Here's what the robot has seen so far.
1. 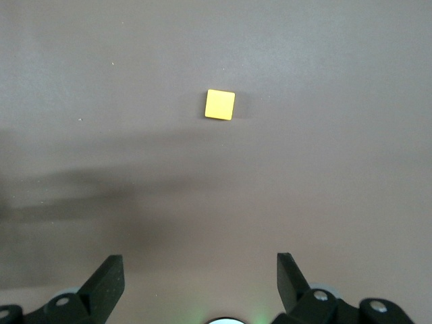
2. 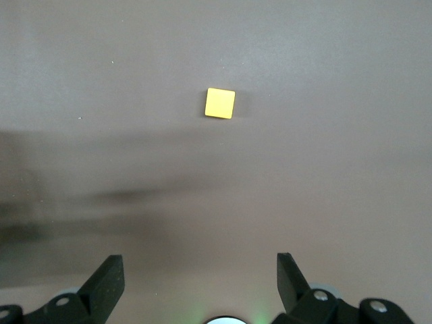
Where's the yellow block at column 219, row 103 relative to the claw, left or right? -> Right, I think.
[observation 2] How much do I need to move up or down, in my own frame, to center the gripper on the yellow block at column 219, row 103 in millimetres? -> 132 millimetres up relative to the gripper axis.
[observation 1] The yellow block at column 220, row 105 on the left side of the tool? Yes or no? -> no
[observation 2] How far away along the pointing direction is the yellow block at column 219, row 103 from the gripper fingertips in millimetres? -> 345 millimetres forward.
